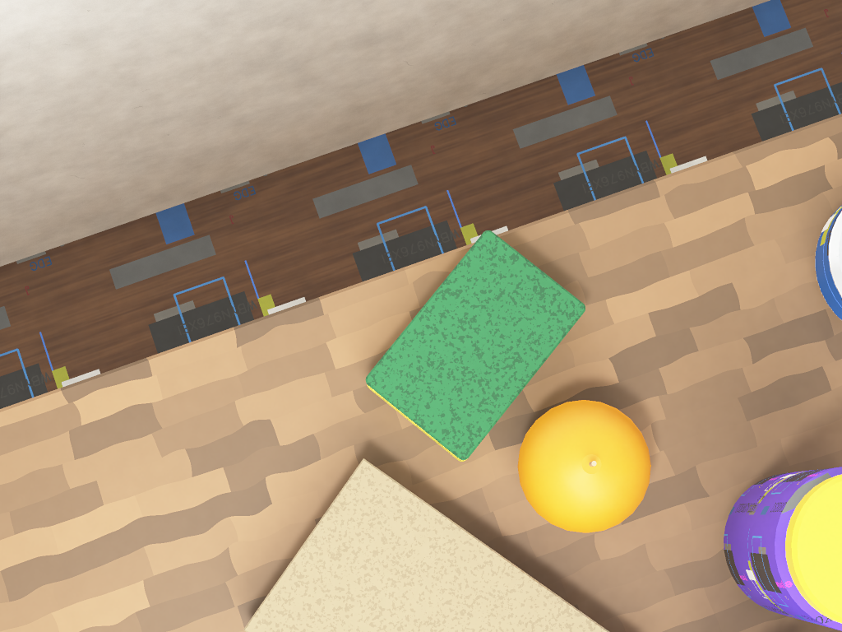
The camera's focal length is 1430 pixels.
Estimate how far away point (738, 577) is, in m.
0.750
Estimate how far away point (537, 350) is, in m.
0.761
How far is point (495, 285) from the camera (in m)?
0.765
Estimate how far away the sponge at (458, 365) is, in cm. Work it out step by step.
True size ≈ 10.7 cm
Edge pixels: (412, 423), (537, 267)
Size in pixels = √((537 − 412)² + (423 − 267)²) = 200 px
Depth = focal length × true size ÷ size in pixels = 1430 × 10.7 ÷ 200 = 76.5 cm
